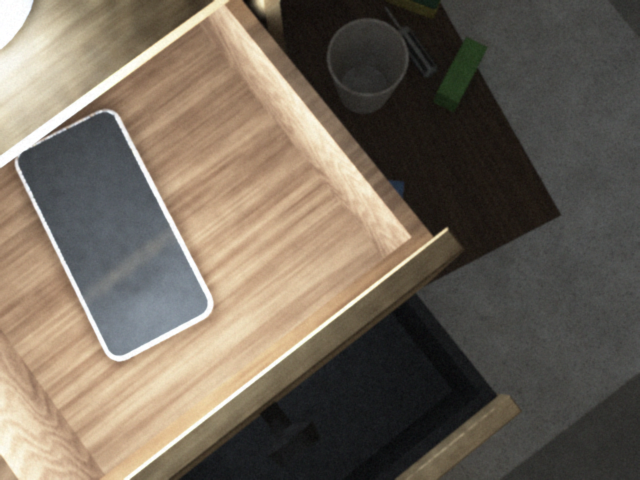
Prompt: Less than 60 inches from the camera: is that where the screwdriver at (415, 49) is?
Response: yes

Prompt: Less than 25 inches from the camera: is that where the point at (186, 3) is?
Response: yes

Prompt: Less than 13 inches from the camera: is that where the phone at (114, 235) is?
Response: no

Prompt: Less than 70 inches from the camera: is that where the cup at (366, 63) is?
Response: yes

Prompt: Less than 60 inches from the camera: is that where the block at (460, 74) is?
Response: yes

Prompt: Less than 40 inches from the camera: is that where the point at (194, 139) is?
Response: yes

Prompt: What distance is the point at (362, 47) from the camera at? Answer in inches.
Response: roughly 39.4 inches

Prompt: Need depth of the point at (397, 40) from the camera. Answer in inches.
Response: roughly 37.5 inches

